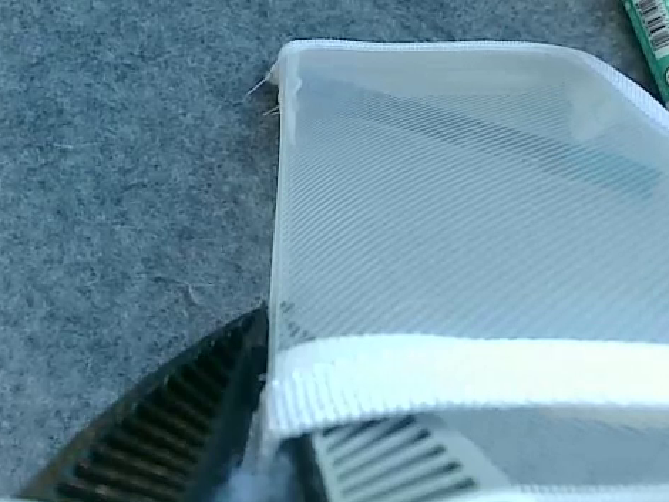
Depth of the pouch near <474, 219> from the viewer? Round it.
Approximately 26 centimetres
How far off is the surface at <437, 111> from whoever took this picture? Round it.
Approximately 28 centimetres
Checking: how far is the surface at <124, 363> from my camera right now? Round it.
Approximately 26 centimetres
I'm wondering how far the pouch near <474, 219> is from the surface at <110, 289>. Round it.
Approximately 15 centimetres
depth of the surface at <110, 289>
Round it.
Approximately 26 centimetres
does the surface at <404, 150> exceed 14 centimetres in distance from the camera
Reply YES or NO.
YES
